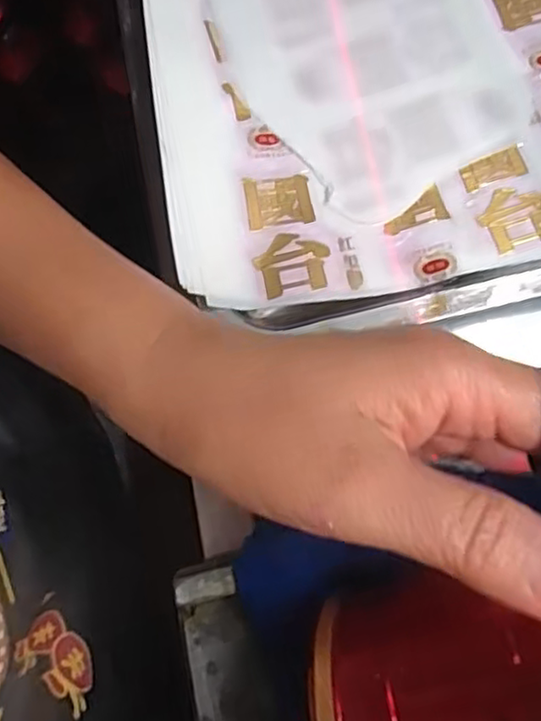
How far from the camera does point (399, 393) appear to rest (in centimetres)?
17.7

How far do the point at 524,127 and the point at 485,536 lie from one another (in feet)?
0.737

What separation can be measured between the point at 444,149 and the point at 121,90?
2.020 ft

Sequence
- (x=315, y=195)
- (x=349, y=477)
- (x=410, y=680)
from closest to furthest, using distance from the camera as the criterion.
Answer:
(x=349, y=477) → (x=410, y=680) → (x=315, y=195)

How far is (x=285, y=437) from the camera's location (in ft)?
0.564

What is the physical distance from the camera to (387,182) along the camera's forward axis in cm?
30.7

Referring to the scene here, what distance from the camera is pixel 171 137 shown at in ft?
0.996

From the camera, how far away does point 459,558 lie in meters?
0.161

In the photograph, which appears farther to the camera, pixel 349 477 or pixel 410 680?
pixel 410 680

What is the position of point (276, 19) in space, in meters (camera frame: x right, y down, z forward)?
(0.003, -0.178, 0.327)

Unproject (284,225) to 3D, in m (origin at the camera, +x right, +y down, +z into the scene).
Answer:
(0.007, -0.063, 0.303)

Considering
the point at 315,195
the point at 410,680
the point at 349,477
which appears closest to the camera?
the point at 349,477

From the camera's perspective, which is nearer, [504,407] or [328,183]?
[504,407]

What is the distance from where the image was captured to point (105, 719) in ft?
1.057

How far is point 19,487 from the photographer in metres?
0.328

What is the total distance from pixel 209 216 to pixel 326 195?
5.5 cm

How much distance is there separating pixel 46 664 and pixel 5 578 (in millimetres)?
45

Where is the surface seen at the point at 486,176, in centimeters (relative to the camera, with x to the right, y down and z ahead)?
(10.2, -8.8, 30.6)

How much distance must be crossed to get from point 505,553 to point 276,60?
0.258 m

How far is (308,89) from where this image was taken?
1.046 feet

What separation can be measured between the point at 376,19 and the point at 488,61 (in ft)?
0.199

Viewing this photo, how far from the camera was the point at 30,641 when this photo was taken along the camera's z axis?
0.894 feet

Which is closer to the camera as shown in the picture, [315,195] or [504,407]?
[504,407]
